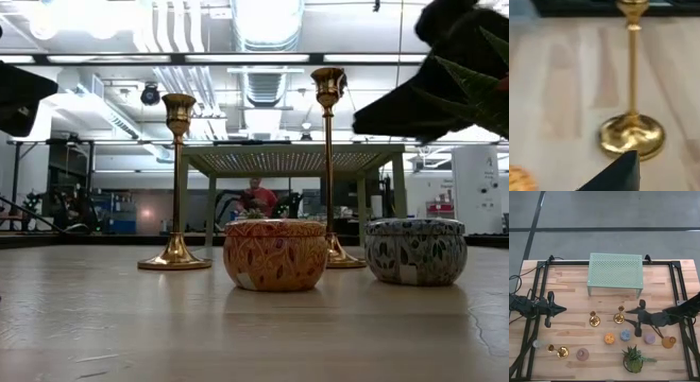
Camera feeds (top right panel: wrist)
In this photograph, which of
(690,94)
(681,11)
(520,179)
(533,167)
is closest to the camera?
(520,179)

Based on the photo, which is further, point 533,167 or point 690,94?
point 690,94

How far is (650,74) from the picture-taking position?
42.6 centimetres

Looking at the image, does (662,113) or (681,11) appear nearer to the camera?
(662,113)

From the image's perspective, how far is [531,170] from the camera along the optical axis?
0.950ft

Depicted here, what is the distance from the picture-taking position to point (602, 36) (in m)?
0.535

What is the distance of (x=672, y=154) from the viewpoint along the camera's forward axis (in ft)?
0.963

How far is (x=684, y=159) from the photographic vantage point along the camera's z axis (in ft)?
0.943

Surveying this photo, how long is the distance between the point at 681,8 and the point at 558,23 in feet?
0.763

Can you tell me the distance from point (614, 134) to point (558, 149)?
54 millimetres

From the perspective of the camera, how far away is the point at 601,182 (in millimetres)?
81

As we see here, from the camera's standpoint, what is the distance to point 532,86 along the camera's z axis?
40.8 centimetres

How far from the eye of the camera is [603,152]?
0.303 m

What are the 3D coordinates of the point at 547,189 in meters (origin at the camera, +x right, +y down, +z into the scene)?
(-0.046, 0.078, 0.270)

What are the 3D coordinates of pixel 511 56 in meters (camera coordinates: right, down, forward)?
(-0.126, -0.053, 0.478)

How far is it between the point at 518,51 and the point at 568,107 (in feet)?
0.537

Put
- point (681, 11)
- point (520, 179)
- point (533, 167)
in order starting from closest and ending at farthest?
point (520, 179)
point (533, 167)
point (681, 11)

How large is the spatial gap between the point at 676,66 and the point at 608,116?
0.490 ft

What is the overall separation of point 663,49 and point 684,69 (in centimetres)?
6.9

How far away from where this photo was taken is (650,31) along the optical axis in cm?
55.0

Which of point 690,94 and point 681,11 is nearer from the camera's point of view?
point 690,94

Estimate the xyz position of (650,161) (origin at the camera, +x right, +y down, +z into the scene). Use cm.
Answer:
(4.2, 6.1, 28.8)

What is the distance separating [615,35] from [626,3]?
1.002 ft
